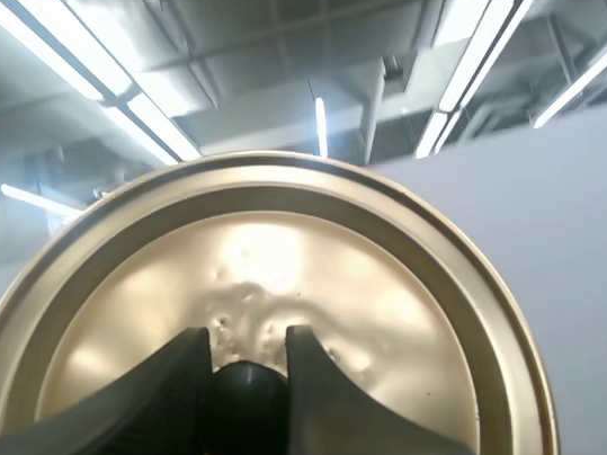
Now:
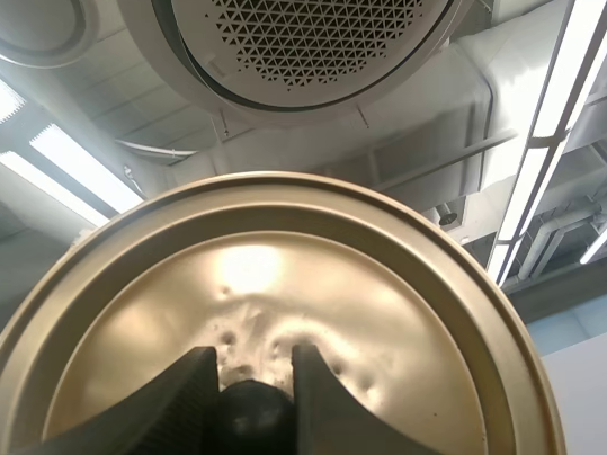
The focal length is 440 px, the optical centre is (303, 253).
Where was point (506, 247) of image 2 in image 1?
[444, 117]
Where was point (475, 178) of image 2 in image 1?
[431, 28]
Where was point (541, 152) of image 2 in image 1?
[505, 4]
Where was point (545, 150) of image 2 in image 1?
[510, 2]
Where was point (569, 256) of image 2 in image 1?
hidden
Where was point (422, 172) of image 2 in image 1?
[375, 8]
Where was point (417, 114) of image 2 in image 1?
out of view
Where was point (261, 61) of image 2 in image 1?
out of view
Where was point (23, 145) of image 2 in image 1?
out of view
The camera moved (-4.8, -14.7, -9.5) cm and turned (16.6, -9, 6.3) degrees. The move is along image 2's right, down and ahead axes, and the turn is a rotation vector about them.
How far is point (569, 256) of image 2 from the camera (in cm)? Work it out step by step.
Match in image 1: hidden, so can't triangulate
Estimated depth ≈ 497.7 cm
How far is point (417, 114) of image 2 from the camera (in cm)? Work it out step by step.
Match in image 1: out of view, so can't triangulate
Estimated depth ≈ 193.1 cm
